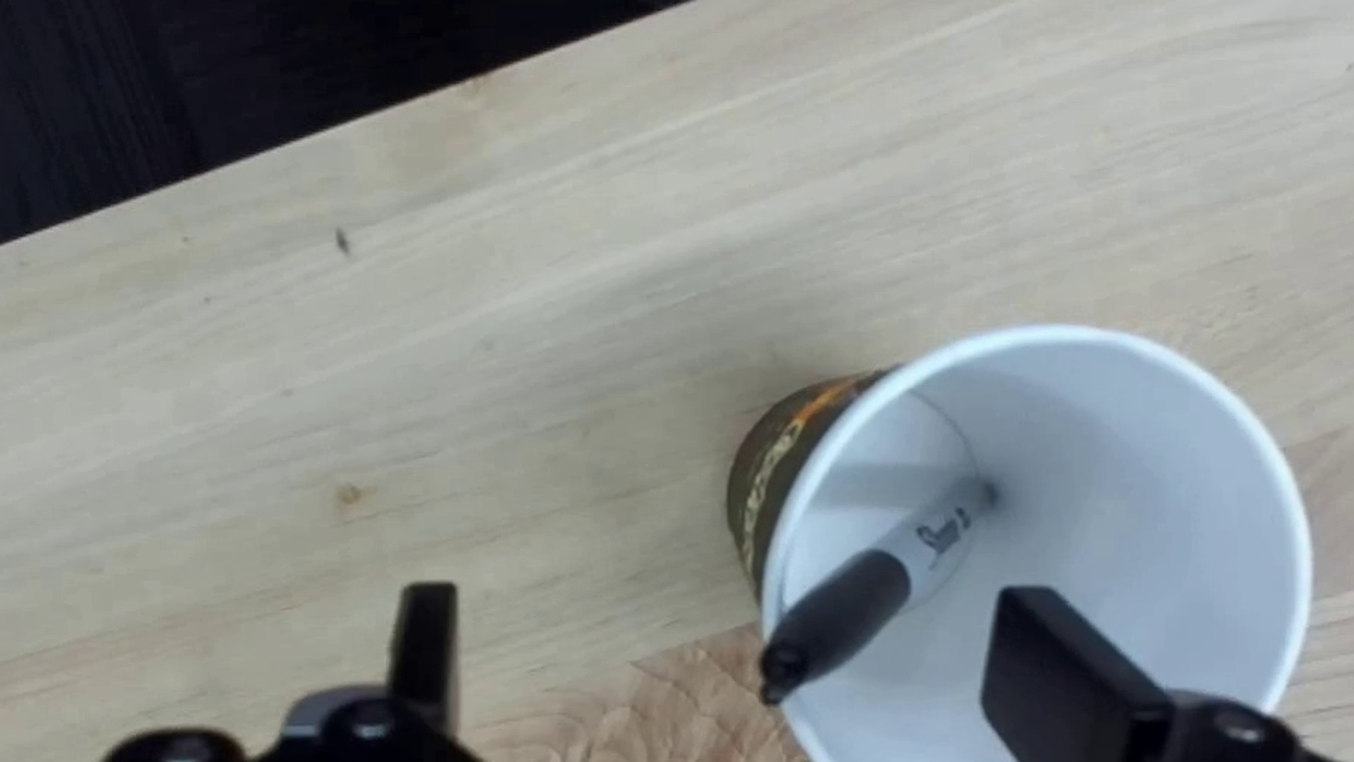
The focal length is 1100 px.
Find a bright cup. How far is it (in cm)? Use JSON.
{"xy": [1124, 503], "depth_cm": 20.6}
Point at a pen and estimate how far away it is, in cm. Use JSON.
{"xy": [864, 595], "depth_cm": 18.3}
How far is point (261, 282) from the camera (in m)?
0.27
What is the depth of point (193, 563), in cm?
28.6
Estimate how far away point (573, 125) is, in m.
0.27
